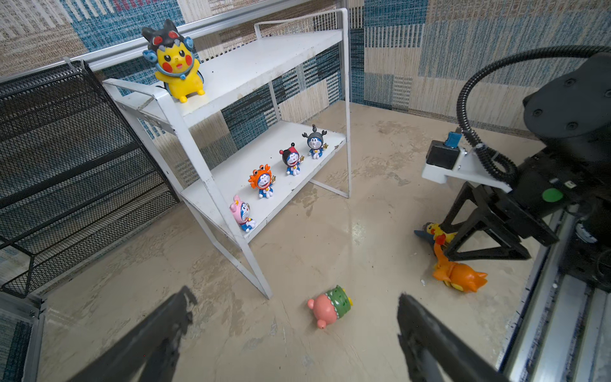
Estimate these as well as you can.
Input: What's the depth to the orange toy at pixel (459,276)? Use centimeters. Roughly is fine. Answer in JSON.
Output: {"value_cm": 33}
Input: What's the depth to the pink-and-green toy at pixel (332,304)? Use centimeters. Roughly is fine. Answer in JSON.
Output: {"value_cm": 34}
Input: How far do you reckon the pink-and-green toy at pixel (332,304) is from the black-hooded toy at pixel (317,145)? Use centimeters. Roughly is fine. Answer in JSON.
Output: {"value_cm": 25}
